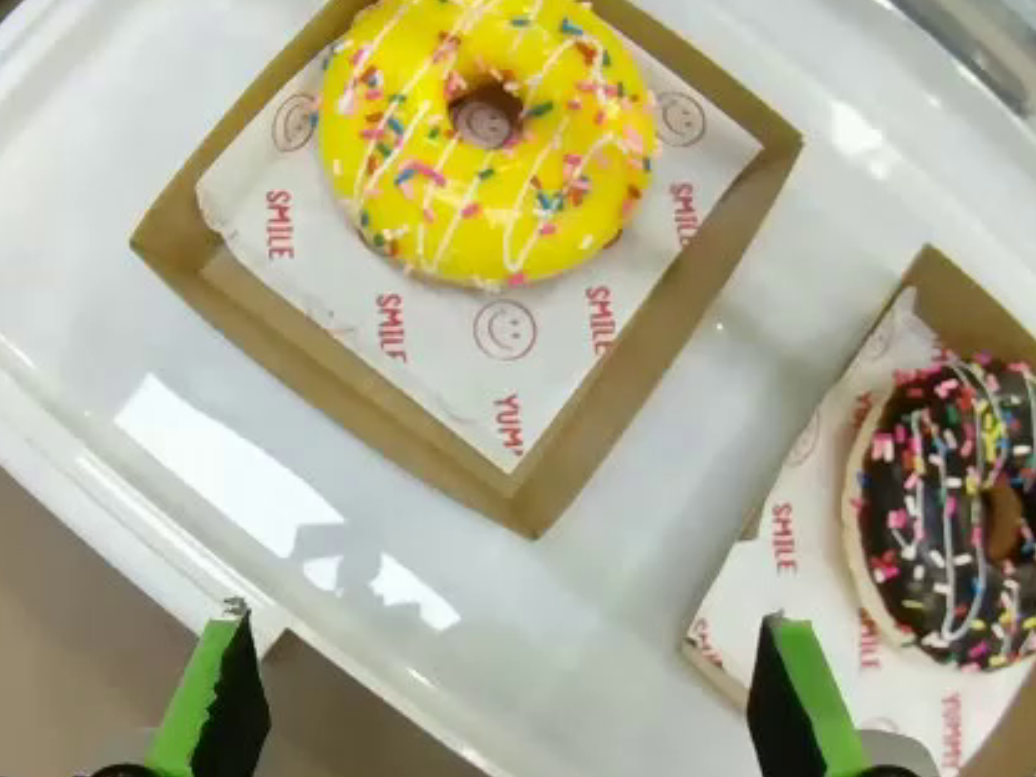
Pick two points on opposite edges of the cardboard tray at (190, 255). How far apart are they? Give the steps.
Physical span ≈ 13.5 cm
Edges: (275, 60), (677, 351)
Span in pixels = √((677 - 275)² + (351 - 60)²) = 496 px
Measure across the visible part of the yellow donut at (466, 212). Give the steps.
Physical span ≈ 9.1 cm
Edges: (322, 161), (646, 92)
Span in pixels = √((646 - 322)² + (161 - 92)²) = 331 px
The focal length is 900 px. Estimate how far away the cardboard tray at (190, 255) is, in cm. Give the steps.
Distance = focal length · physical span / span in pixels = 900 · 13.5 / 496 = 24.5 cm
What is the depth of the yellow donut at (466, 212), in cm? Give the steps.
Distance = focal length · physical span / span in pixels = 900 · 9.1 / 331 = 24.7 cm
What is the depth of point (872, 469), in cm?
23.3
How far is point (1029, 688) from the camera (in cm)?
24.2
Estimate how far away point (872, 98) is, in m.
0.284
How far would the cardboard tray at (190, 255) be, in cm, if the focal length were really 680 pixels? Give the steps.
Distance = focal length · physical span / span in pixels = 680 · 13.5 / 496 = 18.5 cm
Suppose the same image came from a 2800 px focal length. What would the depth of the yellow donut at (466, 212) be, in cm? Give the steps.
Distance = focal length · physical span / span in pixels = 2800 · 9.1 / 331 = 77.0 cm
